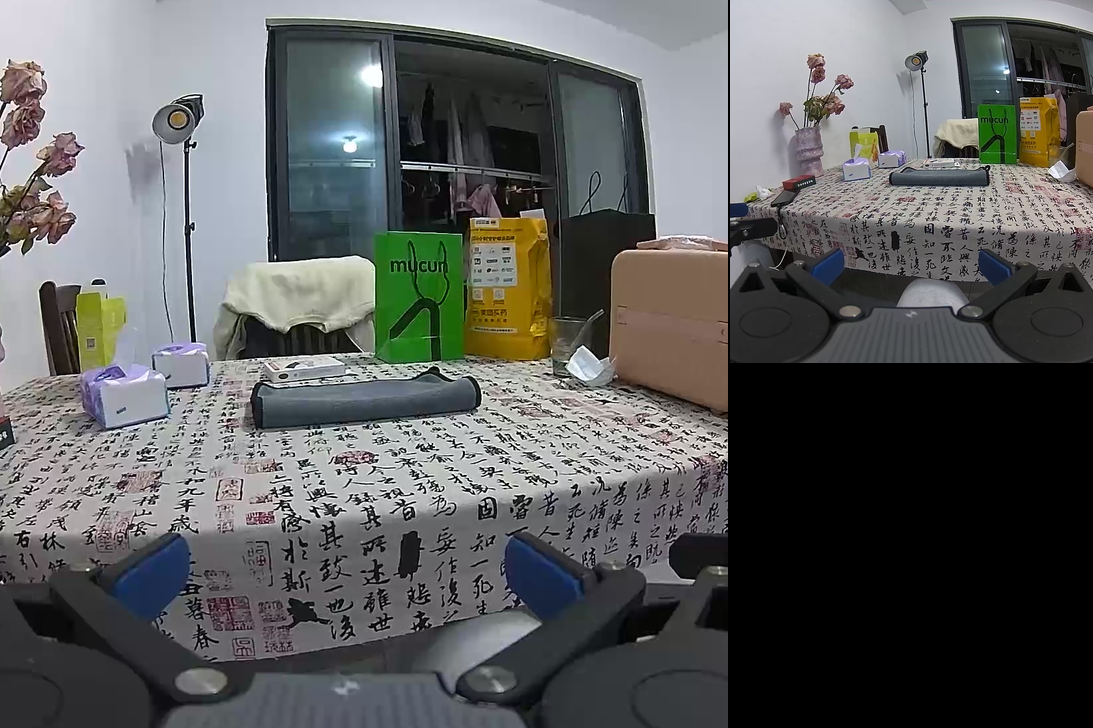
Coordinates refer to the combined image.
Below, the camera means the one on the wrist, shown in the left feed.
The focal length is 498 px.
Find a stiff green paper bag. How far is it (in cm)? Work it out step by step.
Location: (419, 296)
Edges: (376, 297), (464, 295)
Size in the image = sqrt((464 - 376)^2 + (297 - 295)^2) = 88 px
Real size ≈ 18.3 cm
Depth = focal length * real size / size in the image = 498 * 18.3 / 88 = 103.6 cm
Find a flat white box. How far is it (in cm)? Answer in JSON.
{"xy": [305, 369], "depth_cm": 86.2}
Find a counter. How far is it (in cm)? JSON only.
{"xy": [418, 490], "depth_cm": 41.1}
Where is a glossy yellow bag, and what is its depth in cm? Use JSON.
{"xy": [507, 288], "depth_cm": 98.3}
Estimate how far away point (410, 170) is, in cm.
307.6
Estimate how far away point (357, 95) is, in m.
2.214
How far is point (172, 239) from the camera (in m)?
1.950
